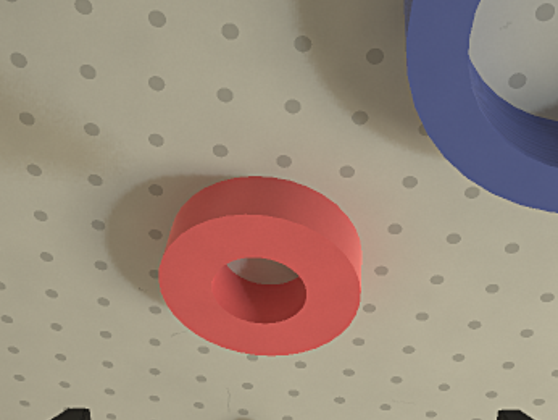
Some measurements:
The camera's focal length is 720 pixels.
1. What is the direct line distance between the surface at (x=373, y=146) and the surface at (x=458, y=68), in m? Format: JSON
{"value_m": 0.050}
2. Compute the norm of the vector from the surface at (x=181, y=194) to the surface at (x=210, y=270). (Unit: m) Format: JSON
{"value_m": 0.027}
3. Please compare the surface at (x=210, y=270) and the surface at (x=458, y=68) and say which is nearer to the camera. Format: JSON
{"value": "surface at (x=458, y=68)"}
